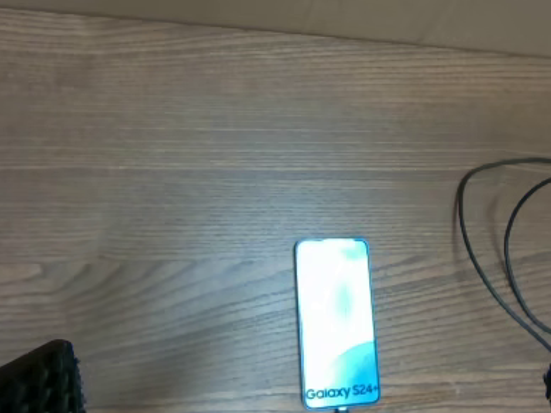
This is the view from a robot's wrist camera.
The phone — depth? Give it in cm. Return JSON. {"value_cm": 44.3}
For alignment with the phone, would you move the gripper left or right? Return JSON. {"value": "right"}
